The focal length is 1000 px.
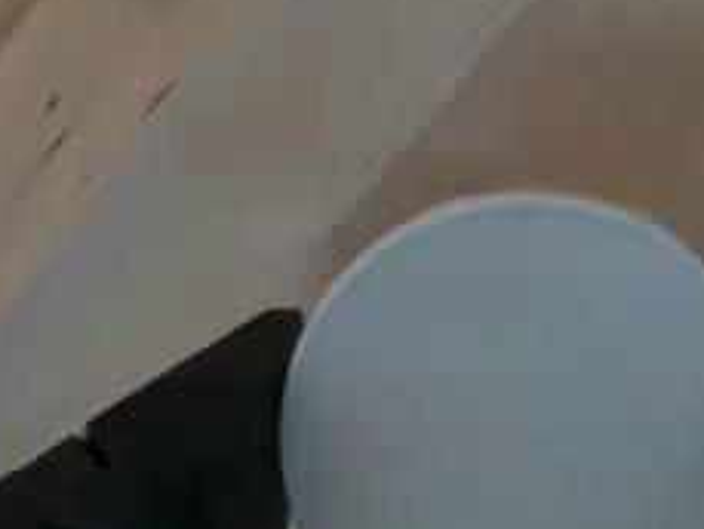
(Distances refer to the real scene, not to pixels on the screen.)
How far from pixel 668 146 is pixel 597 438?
2.85 inches

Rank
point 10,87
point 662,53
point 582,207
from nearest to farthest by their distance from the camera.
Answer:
point 582,207 < point 662,53 < point 10,87

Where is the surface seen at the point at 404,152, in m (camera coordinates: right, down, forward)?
(0.008, -0.018, 0.156)

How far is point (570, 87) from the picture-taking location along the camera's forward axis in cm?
14.9

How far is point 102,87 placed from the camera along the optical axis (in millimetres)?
165

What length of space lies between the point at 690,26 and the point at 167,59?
82 mm

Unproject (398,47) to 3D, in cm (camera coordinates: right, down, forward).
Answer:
(0.7, -3.4, 15.3)

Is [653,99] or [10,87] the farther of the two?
[10,87]

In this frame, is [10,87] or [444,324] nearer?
[444,324]

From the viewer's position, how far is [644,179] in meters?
0.15

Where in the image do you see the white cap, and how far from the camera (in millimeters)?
[367,441], 92 millimeters

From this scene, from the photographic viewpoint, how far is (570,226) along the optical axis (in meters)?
0.09

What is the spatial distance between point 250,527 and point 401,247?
0.090ft

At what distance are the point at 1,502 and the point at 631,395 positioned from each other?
0.171 ft

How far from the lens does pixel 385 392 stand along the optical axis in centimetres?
9.1

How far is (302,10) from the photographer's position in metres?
0.15

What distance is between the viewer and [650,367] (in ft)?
0.29

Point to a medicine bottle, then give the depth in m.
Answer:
(530, 438), 0.090 m

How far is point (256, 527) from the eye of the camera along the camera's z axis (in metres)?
0.09
